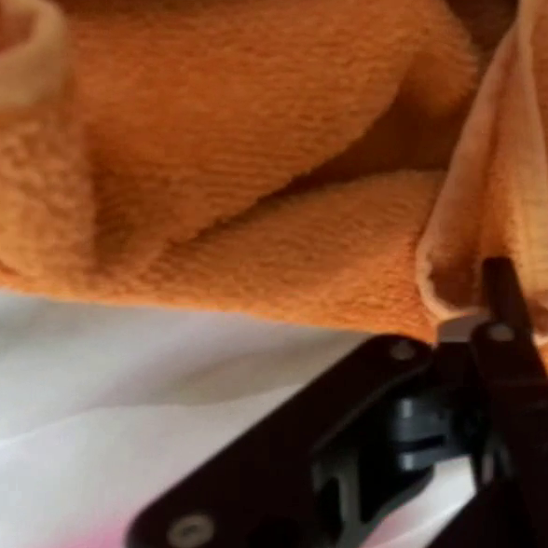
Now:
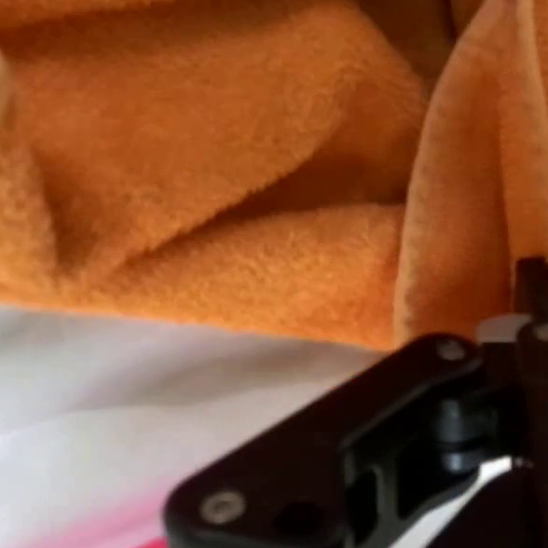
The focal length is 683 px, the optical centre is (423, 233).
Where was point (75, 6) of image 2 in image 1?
out of view
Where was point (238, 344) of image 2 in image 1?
[270, 337]
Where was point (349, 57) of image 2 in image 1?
[408, 25]
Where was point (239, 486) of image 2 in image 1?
on the gripper
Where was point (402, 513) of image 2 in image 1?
on the gripper
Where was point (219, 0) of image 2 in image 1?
out of view
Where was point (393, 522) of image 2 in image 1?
on the gripper
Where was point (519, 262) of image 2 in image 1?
moved
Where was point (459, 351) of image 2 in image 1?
on the gripper
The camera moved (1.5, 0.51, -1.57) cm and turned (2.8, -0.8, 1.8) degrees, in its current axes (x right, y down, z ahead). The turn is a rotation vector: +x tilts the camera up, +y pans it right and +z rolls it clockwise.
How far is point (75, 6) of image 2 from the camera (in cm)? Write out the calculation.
Match in image 1: out of view, so can't triangulate
Depth ~ 13.1 cm
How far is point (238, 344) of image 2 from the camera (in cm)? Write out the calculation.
Match in image 1: (270, 337)
Lens distortion: small
Corrected for the turn = (270, 337) rotated by (-2.8, 0.8, -1.8) degrees = (283, 376)
Disparity in x = 283 - 238 = 45 px
Pixels from centre = 283 - 423 = -140 px
Depth = (focal length * move right - pixels from centre * move ahead) / disparity = (683 * 1.5 - (-140) * (-1.57)) / 45 = (1024.5 - 219.8) / 45 = 804.7 / 45 = 17.9 cm
